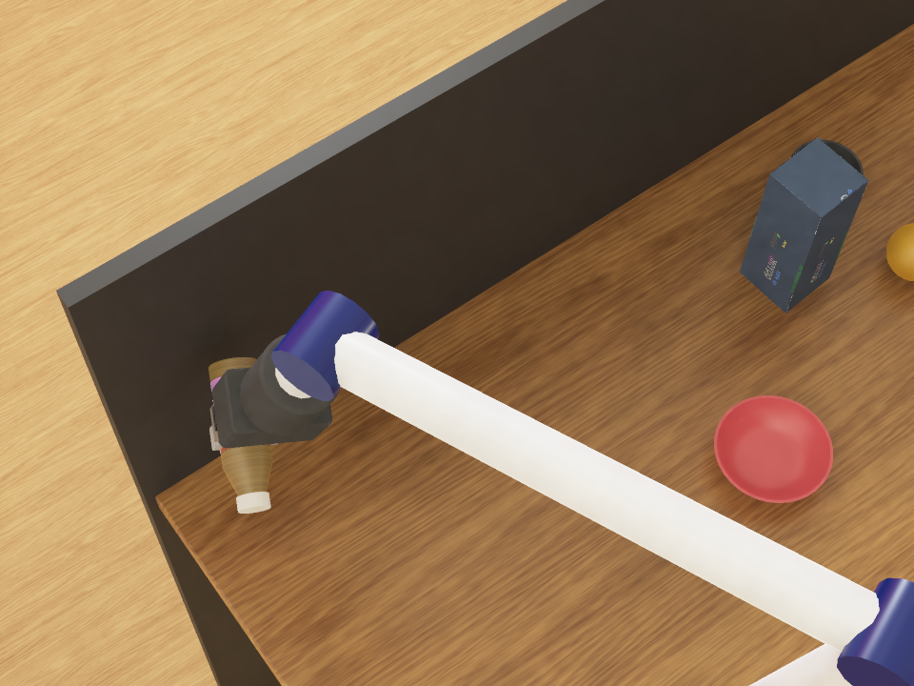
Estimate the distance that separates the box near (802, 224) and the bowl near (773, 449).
24 cm
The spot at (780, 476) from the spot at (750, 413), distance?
7 cm
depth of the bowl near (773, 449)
166 cm
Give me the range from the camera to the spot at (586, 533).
162 cm
